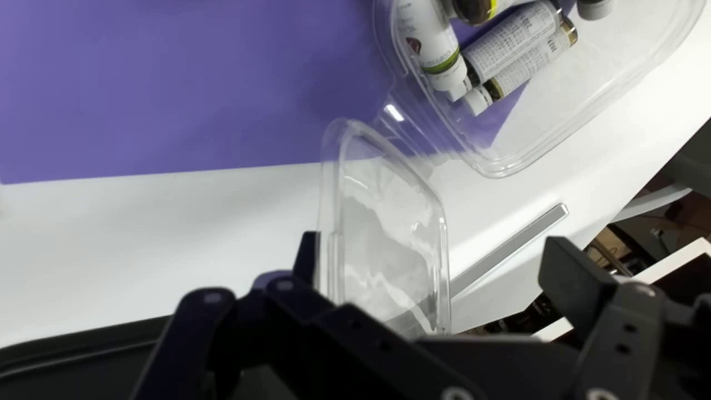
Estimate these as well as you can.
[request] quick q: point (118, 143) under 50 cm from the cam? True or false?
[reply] true
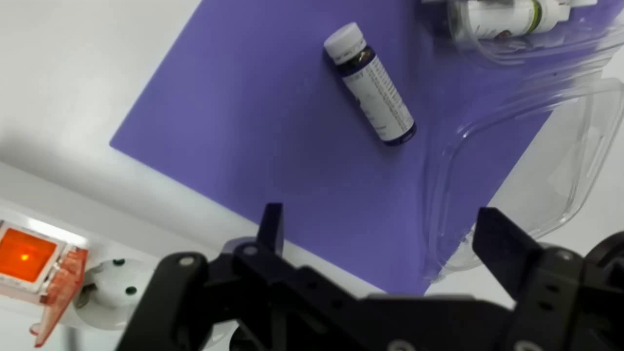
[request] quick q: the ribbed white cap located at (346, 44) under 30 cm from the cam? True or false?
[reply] true
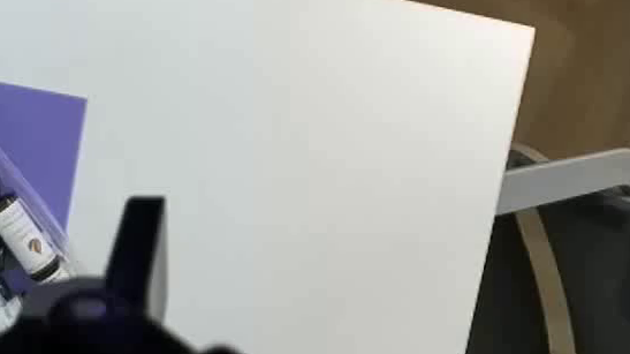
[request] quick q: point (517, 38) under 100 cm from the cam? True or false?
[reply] true
